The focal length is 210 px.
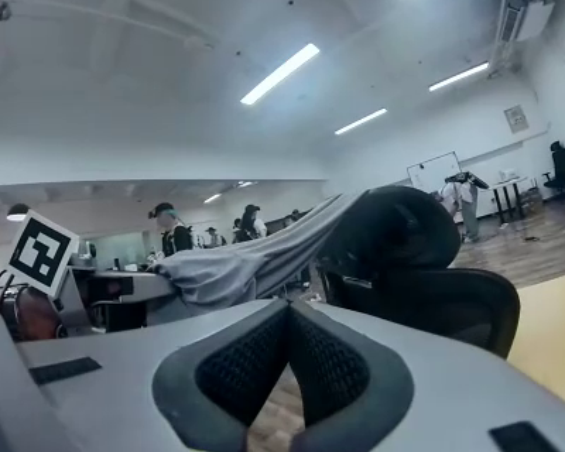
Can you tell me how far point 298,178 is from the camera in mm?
5216

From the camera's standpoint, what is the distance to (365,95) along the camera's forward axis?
12.738 feet

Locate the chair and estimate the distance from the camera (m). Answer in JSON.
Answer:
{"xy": [410, 243], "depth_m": 0.347}

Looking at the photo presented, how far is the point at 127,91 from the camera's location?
2539 millimetres

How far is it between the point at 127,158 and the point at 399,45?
4745mm

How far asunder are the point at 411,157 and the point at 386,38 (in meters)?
2.73

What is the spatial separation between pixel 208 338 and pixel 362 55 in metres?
4.09

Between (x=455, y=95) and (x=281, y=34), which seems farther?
(x=455, y=95)

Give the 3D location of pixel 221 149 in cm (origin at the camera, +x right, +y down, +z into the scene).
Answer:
(-120.5, -147.3, 388.9)

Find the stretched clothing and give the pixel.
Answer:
(246, 252)

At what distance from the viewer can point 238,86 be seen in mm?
3155

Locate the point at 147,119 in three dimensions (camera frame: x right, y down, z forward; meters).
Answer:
(-2.276, -1.712, 2.960)

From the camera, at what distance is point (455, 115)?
11.097 feet

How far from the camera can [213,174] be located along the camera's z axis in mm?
3801

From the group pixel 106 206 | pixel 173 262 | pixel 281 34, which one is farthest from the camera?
pixel 106 206

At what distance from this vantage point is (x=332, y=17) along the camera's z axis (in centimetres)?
202.1

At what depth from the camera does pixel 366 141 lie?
4882 millimetres

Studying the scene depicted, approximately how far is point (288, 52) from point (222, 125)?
1902 mm

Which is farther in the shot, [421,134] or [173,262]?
[421,134]
